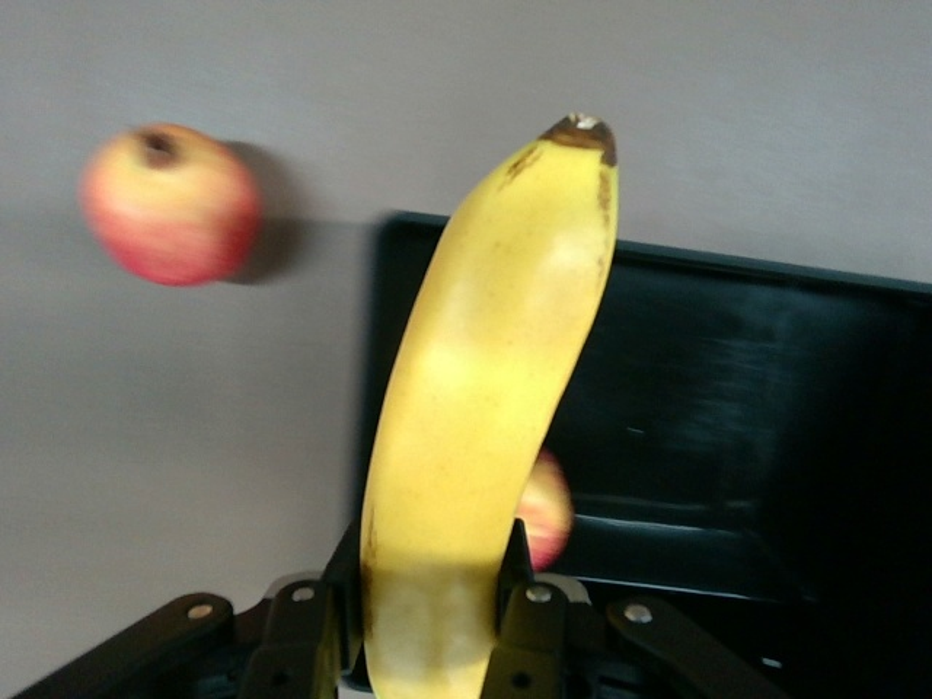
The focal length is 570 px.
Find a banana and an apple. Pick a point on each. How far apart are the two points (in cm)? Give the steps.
Banana: at (503, 313), depth ≈ 10.5 cm
Apple: at (169, 197), depth ≈ 25.2 cm
Gap in the image plane ≈ 15.5 cm
Depth gap = 25.2 - 10.5 = 14.7 cm
Total distance = √(gap in the image plane² + depth gap²) = √(15.5² + 14.7²) = 21.4 cm
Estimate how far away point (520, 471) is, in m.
0.118
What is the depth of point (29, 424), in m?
0.360
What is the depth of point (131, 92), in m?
0.305
